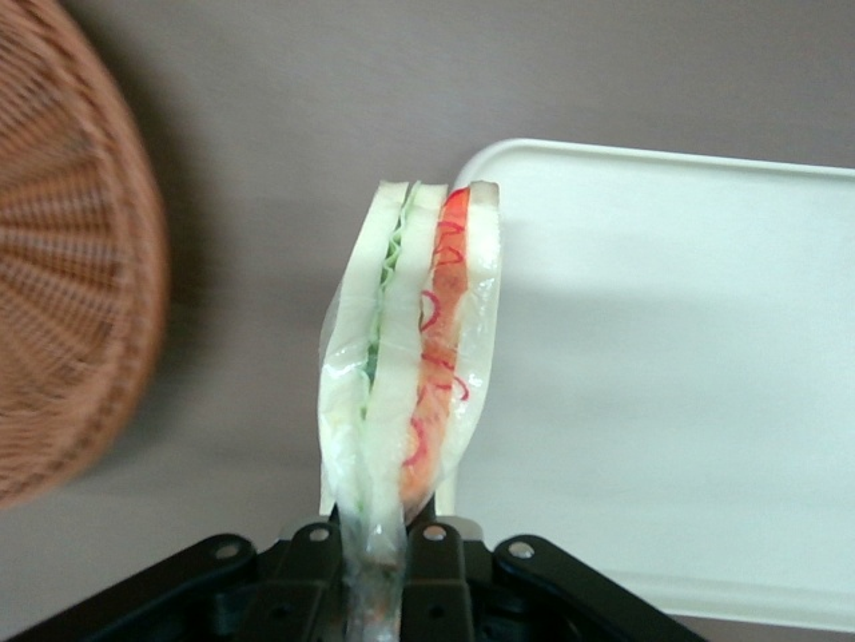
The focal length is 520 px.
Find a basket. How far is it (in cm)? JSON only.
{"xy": [67, 266], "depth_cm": 27.2}
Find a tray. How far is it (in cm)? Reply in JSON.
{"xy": [668, 375], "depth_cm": 29.0}
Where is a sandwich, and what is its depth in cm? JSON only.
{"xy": [408, 361], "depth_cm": 13.7}
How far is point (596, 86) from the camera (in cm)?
25.6
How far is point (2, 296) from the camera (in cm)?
27.8
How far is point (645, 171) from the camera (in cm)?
26.3
